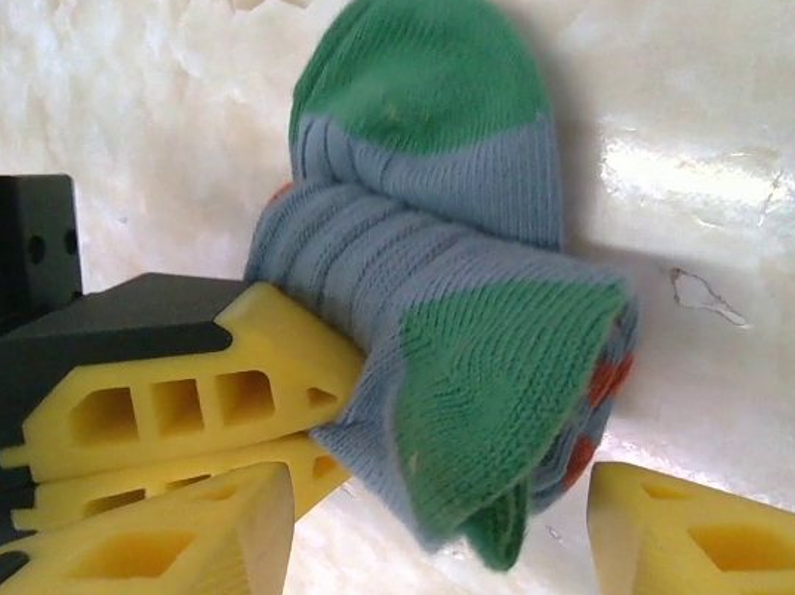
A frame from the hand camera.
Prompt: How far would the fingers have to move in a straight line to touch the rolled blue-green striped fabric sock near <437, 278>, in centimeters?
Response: The rolled blue-green striped fabric sock near <437, 278> lies roughly 3.8 centimeters from the fingertips.

